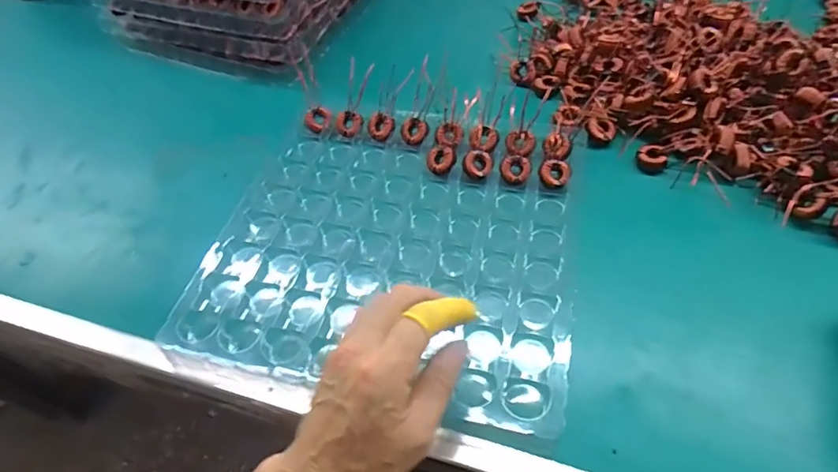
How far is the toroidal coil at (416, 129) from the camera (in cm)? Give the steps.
Edges: (414, 117), (414, 146)
True span ≈ 2.8 cm
Apparent span = 146 - 117 = 29 px
Focal length ≈ 490 px
Depth = focal length · true span / apparent span = 490 · 2.8 / 29 = 47.3 cm
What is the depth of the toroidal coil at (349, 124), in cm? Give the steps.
Edges: (335, 123), (363, 123)
True span ≈ 2.8 cm
Apparent span = 363 - 335 = 28 px
Depth = focal length · true span / apparent span = 490 · 2.8 / 28 = 49.0 cm
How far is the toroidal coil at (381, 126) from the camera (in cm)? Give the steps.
Edges: (381, 112), (381, 141)
True span ≈ 2.9 cm
Apparent span = 141 - 112 = 29 px
Depth = focal length · true span / apparent span = 490 · 2.9 / 29 = 49.0 cm
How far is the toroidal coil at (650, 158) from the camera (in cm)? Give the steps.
Edges: (635, 158), (668, 158)
True span ≈ 3.0 cm
Apparent span = 668 - 635 = 33 px
Depth = focal length · true span / apparent span = 490 · 3.0 / 33 = 44.5 cm
